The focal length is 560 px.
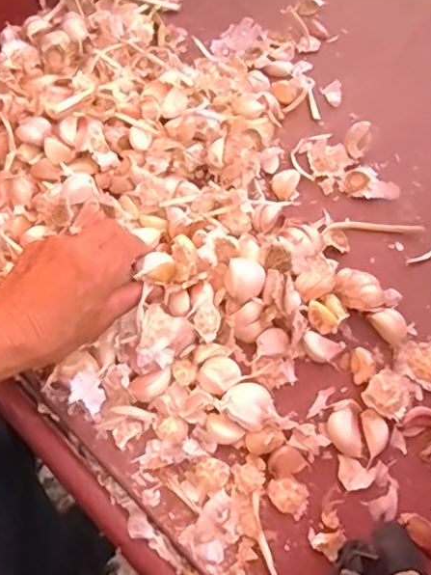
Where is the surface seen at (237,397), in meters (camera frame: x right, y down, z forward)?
(0.015, 0.073, 0.382)

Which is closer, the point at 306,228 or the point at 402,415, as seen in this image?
the point at 402,415

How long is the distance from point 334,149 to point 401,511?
0.940ft

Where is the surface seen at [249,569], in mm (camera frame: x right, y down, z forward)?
(20, 167, 347)

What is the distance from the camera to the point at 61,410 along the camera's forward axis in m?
0.39

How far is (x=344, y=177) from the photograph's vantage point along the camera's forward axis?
0.47 meters

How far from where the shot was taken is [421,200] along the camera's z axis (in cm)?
46.4

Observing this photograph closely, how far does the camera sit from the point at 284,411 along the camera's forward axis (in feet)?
1.28

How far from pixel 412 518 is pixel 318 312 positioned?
140mm

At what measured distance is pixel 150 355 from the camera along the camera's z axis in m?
0.39

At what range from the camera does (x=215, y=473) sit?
37.2 cm

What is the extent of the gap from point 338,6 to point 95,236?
0.41 metres

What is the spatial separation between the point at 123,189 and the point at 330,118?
0.688 feet

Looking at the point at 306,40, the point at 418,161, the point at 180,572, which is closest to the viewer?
the point at 180,572

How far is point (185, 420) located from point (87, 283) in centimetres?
11.4

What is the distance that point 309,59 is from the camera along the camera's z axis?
1.809 feet

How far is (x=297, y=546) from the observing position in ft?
1.16

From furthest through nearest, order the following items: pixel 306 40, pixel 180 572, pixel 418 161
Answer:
pixel 306 40, pixel 418 161, pixel 180 572

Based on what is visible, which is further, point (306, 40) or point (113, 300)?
point (306, 40)

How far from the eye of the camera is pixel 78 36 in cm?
52.7

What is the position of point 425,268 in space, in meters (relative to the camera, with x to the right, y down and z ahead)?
(0.162, -0.015, 0.435)

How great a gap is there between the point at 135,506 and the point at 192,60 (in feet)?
1.36

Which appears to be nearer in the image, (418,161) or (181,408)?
(181,408)
